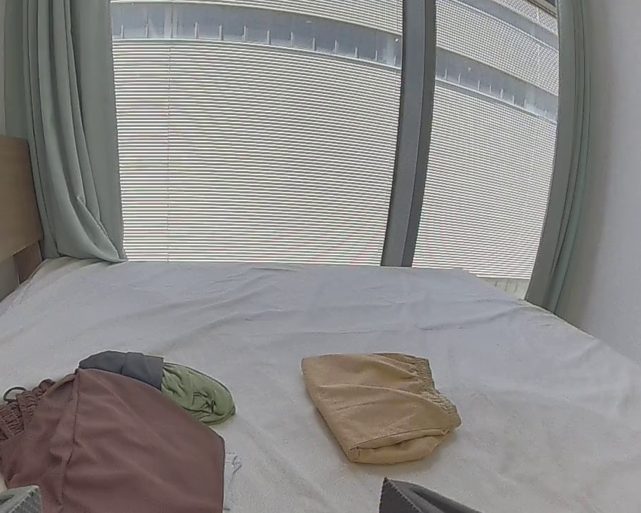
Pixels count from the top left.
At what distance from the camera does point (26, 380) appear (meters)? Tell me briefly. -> I'd say 0.45 m.
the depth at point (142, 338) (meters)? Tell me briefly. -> It's roughly 0.69 m from the lens.
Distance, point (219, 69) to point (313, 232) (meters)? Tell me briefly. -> ~0.82 m
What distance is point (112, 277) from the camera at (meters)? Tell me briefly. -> About 1.04 m from the camera.
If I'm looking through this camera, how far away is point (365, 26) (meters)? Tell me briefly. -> It's roughly 1.63 m from the lens.
